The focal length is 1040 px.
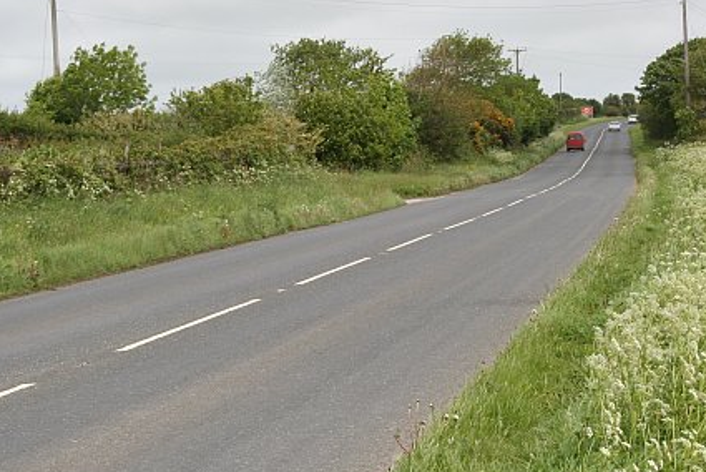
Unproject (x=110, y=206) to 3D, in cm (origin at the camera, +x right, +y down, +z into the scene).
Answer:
(-505, -61, 2197)

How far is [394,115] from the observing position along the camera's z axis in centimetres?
4904

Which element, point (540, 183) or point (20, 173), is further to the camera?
point (540, 183)

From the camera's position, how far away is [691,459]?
455 cm

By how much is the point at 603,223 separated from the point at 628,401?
19.7 meters

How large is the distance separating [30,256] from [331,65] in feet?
165

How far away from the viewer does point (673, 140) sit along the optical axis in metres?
74.5

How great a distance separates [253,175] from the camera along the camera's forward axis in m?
30.2

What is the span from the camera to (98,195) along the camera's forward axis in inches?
892

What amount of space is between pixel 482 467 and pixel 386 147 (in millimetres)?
41643

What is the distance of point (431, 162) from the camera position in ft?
182

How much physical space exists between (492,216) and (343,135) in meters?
18.6

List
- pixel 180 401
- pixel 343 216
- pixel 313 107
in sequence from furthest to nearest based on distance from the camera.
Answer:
1. pixel 313 107
2. pixel 343 216
3. pixel 180 401

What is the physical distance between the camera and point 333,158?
45909 millimetres

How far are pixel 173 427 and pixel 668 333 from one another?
11.5 ft

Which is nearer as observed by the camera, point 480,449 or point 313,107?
point 480,449

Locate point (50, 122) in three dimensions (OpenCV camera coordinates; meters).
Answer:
(-13.45, -5.07, 47.07)

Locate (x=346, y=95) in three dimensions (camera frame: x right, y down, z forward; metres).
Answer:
(-0.29, -6.30, 46.91)

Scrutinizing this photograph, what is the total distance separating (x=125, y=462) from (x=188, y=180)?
20283mm

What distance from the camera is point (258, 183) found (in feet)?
97.8

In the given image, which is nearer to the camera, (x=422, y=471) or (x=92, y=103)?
(x=422, y=471)

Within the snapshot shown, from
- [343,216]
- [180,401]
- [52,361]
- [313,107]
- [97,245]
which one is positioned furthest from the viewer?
[313,107]

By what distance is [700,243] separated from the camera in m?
10.9
